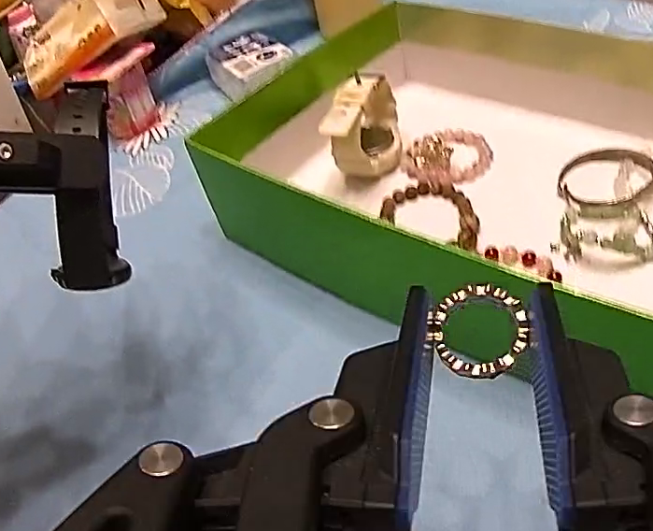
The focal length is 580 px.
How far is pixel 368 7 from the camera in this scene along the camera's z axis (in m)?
0.515

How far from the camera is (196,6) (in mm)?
578

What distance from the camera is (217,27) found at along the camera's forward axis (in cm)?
50.2

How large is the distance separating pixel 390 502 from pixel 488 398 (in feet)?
0.610

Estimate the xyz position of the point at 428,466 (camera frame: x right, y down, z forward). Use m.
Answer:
(0.038, 0.086, 0.233)

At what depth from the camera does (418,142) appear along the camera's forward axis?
38.0 cm

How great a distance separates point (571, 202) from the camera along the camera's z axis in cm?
30.9

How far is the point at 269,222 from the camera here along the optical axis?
30.3cm

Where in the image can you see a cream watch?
[362,133]

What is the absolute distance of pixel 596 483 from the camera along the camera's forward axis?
69mm

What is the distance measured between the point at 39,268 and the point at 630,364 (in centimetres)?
37.9

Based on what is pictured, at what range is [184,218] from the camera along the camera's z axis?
15.27 inches

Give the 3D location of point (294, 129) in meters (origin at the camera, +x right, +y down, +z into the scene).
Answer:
(-0.023, -0.089, 0.376)

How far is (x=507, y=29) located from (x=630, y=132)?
0.110 metres

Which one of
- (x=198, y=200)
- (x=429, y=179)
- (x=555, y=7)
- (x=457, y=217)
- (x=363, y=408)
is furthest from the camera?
(x=555, y=7)

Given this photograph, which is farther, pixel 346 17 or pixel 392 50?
pixel 346 17

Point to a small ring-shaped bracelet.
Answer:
(480, 331)

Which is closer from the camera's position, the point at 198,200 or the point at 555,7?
the point at 198,200

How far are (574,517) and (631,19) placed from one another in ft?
1.702
